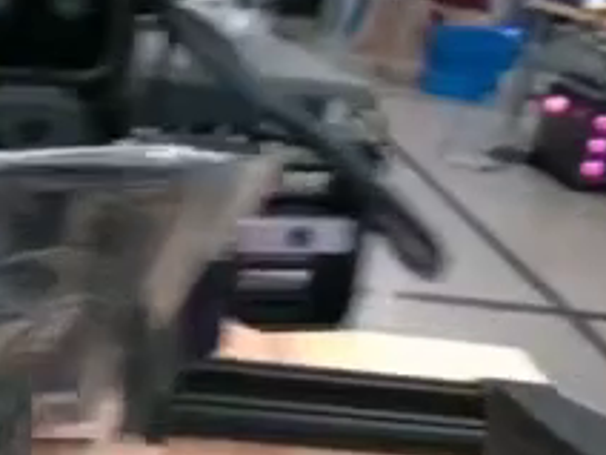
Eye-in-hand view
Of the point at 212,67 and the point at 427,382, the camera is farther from the point at 427,382.
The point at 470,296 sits 3.368 metres from the camera.
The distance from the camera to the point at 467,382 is 0.694 metres.
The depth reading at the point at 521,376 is 0.737 metres.
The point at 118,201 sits 0.120 metres from the camera.
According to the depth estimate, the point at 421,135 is 5.434 metres from the camera.
